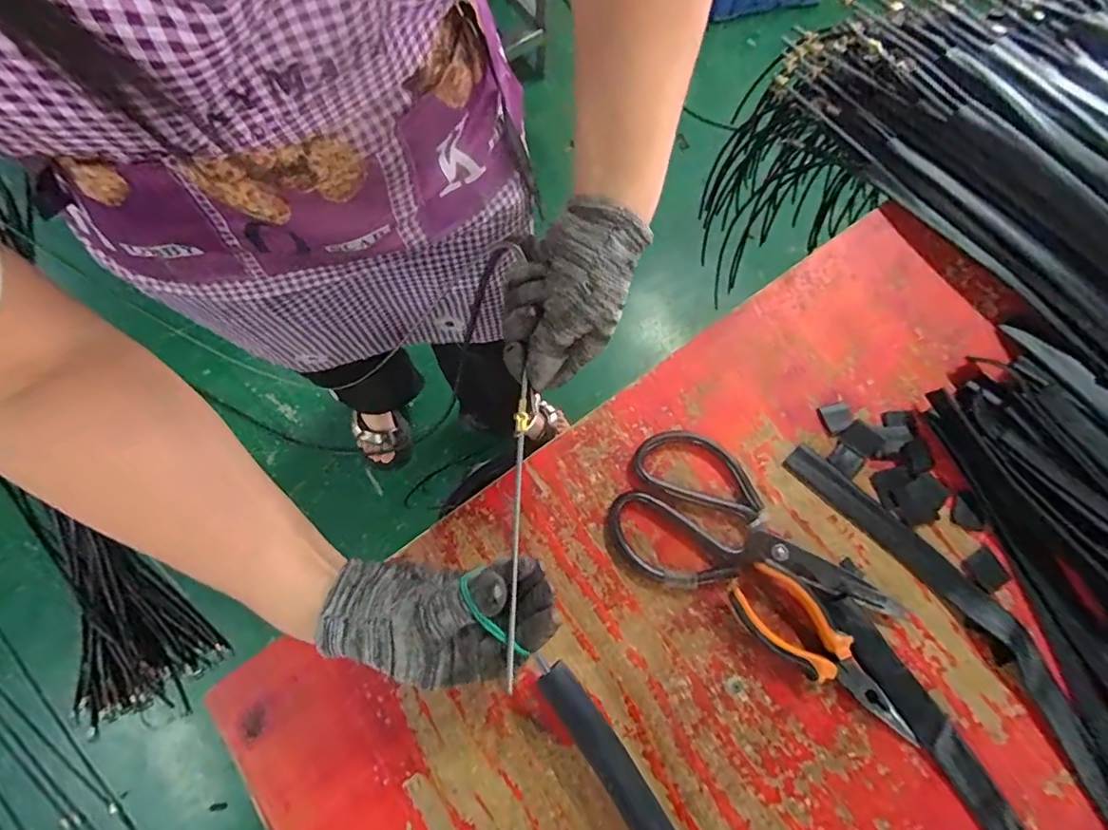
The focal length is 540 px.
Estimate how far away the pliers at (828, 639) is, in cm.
39.1
